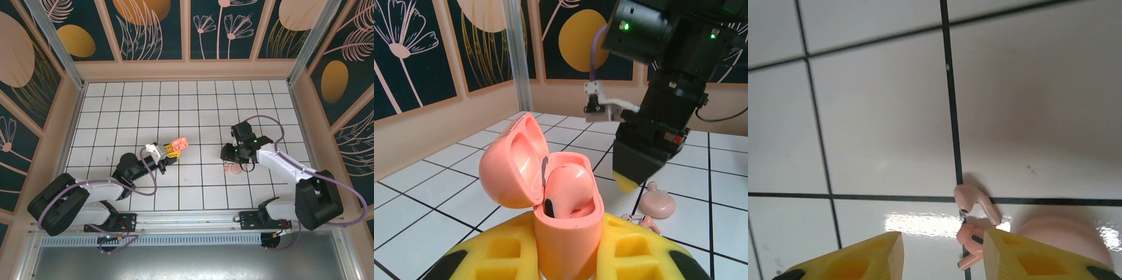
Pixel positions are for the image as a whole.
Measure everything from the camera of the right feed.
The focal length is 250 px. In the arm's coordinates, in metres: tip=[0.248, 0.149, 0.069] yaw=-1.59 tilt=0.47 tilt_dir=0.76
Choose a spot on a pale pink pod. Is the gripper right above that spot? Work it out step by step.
Pale pink pod: at (1061, 234)
Going straight down, the gripper lands at: (969, 203)
Gap right in the picture: about 0.047 m
Gap up in the picture: about -0.015 m
Picture right, in the arm's axes = (cos(yaw), sin(yaw)) = (cos(-1.59), sin(-1.59)) = (-0.019, -1.000)
Picture up, in the arm's axes = (-sin(yaw), cos(yaw)) = (1.000, -0.019)
Move = gap right * picture right + gap up * picture up = 0.047 * (-0.019, -1.000) + (-0.015) * (1.000, -0.019) = (-0.016, -0.047) m
New position = tip + move = (0.248, 0.149) + (-0.016, -0.047) = (0.232, 0.102) m
Length of the move = sqrt((-0.016)^2 + (-0.047)^2) = 0.050 m
Lined up (within 0.02 m)? 0.050 >= 0.02, so no
